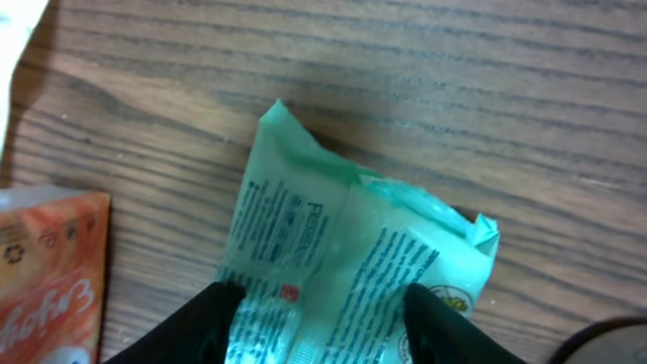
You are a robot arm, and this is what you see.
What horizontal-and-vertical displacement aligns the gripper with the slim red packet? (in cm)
7.6 centimeters left; 2.3 centimeters up
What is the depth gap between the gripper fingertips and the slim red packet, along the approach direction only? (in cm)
0.8 centimeters
